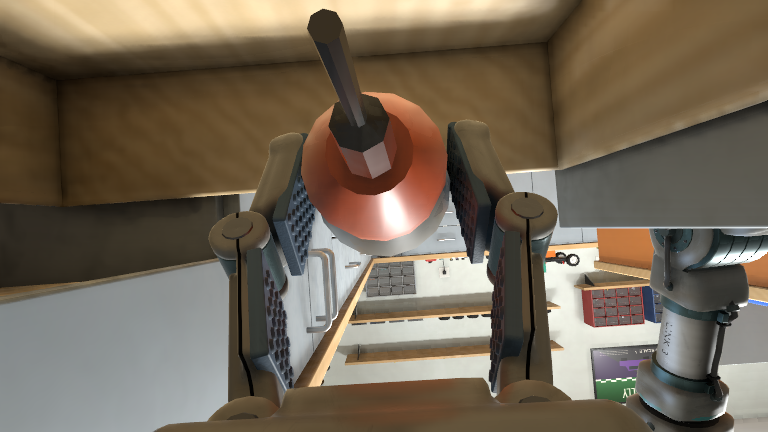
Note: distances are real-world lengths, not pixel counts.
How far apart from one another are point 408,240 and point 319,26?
9.9 cm

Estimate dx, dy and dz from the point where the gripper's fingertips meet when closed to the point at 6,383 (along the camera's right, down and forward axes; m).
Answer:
(-0.136, 0.073, 0.011)

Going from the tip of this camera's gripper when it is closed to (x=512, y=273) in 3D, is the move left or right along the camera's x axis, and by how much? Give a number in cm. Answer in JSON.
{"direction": "right", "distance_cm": 2.9}

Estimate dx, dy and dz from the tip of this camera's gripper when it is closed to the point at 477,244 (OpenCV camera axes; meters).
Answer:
(0.027, 0.021, -0.021)

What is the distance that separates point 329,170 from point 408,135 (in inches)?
0.61

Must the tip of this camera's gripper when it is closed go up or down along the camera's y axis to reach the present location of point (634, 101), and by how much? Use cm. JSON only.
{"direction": "up", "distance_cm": 5.5}

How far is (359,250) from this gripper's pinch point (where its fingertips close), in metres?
0.03

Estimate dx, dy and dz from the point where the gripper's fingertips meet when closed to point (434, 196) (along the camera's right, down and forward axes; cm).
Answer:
(1.1, 0.8, -5.1)

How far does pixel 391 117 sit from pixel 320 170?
1.7 cm

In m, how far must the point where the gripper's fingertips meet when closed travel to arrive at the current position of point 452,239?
2.71

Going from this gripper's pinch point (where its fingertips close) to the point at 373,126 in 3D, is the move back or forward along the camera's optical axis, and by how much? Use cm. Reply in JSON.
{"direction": "back", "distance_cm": 8.5}

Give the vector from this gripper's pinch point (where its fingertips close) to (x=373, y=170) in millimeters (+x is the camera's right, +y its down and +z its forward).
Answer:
(-1, 5, -70)

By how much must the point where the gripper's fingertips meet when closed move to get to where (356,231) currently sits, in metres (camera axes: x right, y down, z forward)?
(-0.005, 0.016, -0.051)

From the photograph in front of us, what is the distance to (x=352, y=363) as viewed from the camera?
3.13m

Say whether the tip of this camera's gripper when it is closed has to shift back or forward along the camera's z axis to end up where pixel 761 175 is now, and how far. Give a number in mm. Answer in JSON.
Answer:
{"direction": "forward", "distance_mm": 36}

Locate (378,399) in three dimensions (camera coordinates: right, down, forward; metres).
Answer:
(-0.001, 0.027, 0.060)

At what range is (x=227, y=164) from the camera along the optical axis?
35.4 cm

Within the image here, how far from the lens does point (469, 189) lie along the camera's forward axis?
0.11m

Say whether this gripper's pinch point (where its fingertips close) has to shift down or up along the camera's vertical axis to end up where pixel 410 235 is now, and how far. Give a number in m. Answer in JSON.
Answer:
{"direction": "down", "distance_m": 0.018}

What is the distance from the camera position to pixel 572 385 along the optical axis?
331.8cm
